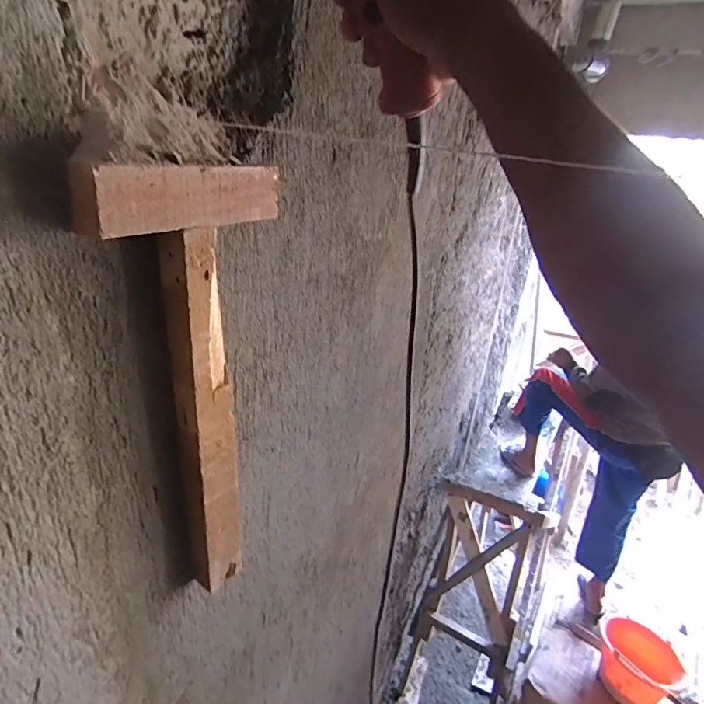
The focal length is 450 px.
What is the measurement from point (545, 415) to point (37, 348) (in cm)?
199.4

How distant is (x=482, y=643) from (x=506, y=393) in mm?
1311

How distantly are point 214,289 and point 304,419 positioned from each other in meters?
0.384

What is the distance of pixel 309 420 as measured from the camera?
0.831 m

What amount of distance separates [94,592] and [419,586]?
216.0 centimetres

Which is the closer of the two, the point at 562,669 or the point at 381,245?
the point at 381,245

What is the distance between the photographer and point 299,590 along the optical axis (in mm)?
983

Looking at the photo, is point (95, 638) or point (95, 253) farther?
point (95, 638)

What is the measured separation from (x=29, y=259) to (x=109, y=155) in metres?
0.103

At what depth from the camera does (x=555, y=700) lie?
1647 mm

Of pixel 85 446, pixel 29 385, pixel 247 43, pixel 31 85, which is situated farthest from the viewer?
pixel 247 43

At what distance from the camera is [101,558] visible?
1.628 feet

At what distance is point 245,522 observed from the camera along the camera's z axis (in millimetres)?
738

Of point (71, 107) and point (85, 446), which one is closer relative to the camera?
point (71, 107)

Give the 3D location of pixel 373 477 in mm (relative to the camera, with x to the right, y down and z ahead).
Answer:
(58, 341, 1227)

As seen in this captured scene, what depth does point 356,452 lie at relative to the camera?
107.3cm

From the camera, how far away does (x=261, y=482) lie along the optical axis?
0.743 metres

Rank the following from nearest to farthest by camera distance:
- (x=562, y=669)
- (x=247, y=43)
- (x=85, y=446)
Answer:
(x=85, y=446) → (x=247, y=43) → (x=562, y=669)

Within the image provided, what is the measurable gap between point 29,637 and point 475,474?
1854 mm

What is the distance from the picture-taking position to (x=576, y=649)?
182.7 cm

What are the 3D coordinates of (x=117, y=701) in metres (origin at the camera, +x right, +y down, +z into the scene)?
(-0.301, 0.448, 0.579)

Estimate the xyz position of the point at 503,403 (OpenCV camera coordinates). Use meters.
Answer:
(0.915, 0.311, 2.718)

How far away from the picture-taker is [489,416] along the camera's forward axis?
2808 mm
